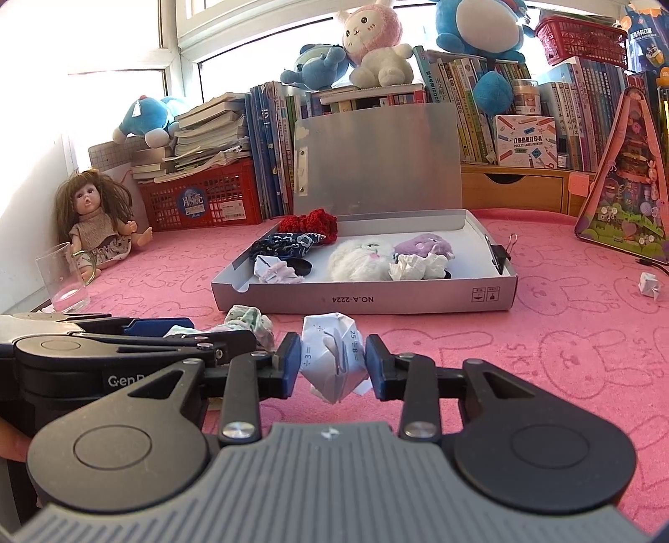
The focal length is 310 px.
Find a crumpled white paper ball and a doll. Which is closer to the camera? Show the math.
Crumpled white paper ball: pixel (335, 355), depth ≈ 12.3 cm
Doll: pixel (98, 222), depth ≈ 53.7 cm
Compare the depths: 12.3 < 53.7
Closer: crumpled white paper ball
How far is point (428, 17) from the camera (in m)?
0.55
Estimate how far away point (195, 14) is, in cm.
66.8
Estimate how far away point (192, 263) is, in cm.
47.7
